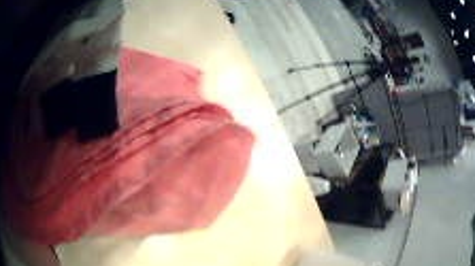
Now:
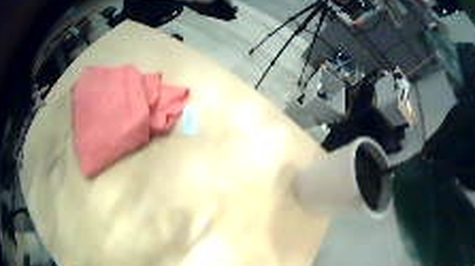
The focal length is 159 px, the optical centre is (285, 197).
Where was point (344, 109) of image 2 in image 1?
[349, 170]
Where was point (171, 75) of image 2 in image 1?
[212, 90]
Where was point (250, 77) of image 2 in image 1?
[278, 95]
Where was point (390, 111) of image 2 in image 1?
[391, 196]
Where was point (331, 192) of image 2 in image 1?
out of view
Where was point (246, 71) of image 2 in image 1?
[277, 86]
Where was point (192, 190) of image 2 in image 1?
[195, 262]
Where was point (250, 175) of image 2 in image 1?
[258, 254]
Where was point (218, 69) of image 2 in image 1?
[268, 109]
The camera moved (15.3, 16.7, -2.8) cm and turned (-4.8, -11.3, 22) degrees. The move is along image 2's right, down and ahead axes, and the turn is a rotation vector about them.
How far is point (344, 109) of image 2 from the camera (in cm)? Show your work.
Match in image 1: (349, 170)
Lens distortion: too large to triangulate
Estimated depth ~ 114.0 cm
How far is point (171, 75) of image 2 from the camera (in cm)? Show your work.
Match in image 1: (212, 90)
Lens distortion: too large to triangulate
Estimated depth ~ 32.2 cm
